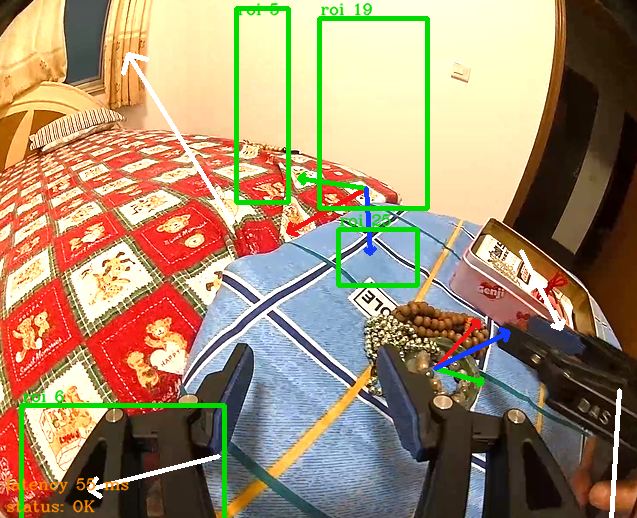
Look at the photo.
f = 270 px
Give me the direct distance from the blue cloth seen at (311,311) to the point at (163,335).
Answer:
113 mm
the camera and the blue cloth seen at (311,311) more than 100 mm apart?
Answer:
yep
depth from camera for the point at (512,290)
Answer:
203 mm
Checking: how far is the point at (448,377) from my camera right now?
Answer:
166 mm
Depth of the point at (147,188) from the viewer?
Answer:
341 mm
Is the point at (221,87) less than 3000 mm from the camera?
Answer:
yep
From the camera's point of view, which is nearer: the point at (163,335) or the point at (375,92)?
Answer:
the point at (163,335)
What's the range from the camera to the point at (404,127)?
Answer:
1173 mm
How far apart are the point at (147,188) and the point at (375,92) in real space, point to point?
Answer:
1219 mm
